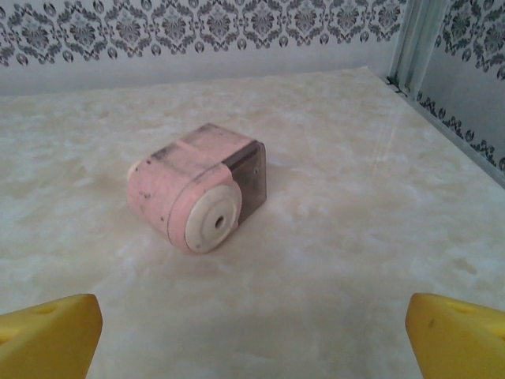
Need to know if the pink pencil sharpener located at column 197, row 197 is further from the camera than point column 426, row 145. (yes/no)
No
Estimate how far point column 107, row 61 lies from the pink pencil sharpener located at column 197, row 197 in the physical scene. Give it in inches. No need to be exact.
14 in
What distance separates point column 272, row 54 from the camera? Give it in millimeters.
450 mm
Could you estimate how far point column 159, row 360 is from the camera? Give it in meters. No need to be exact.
0.16 m
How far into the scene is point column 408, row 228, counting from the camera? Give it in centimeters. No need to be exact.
23 cm
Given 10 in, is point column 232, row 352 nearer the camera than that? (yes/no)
Yes
